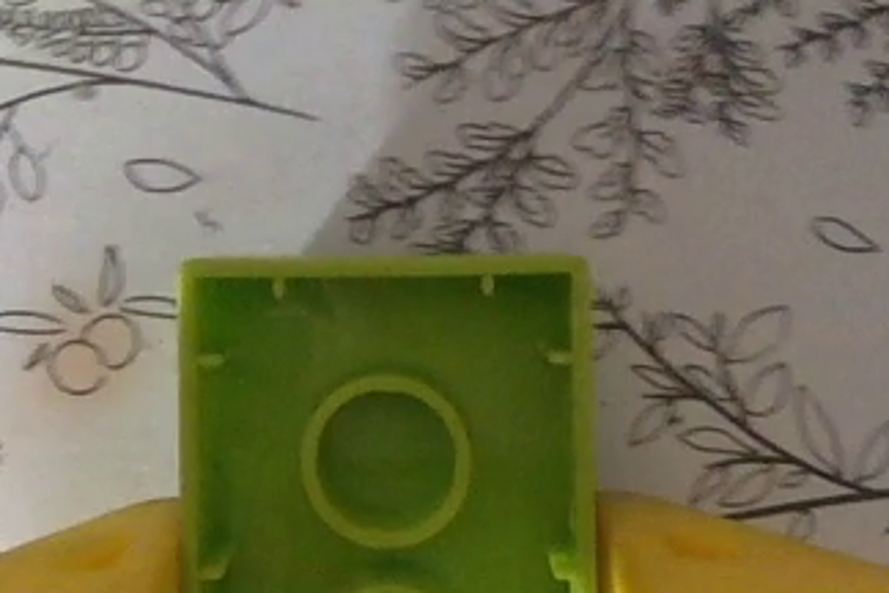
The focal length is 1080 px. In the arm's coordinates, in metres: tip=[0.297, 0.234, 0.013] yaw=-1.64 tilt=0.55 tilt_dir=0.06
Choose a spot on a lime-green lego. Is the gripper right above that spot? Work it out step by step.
Lime-green lego: at (385, 424)
Spot straight below the gripper: (400, 553)
Error right in the image ≈ 0.000 m
Error up in the image ≈ 0.012 m
Image right, in the arm's axes = (cos(yaw), sin(yaw)) = (cos(-1.64), sin(-1.64)) = (-0.069, -0.998)
Image up, in the arm's axes = (-sin(yaw), cos(yaw)) = (0.998, -0.069)
Move = error right × image right + error up × image up = 0.000 × (-0.069, -0.998) + 0.012 × (0.998, -0.069) = (0.012, -0.001) m
Target = tip + move = (0.297, 0.234) + (0.012, -0.001) = (0.309, 0.233) m
Distance to move = √(0.012² + (-0.001)²) = 0.012 m
Lined up (within 0.02 m)? 0.012 < 0.02, so yes
